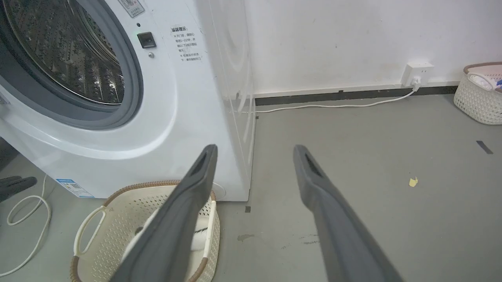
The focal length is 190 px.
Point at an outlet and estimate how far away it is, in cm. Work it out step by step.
Location: (417, 69)
Endpoints: (403, 74), (430, 74)
Span in pixels = 430 - 403 = 27 px
True span: about 10.2 cm
Depth = focal length * true span / span in pixels = 190 * 10.2 / 27 = 71.8 cm
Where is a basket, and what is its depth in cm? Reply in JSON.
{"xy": [126, 210], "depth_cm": 51.5}
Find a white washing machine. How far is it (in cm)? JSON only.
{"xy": [126, 79], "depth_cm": 33.2}
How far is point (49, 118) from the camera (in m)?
0.422
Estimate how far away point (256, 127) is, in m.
0.846
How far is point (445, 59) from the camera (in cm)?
73.7
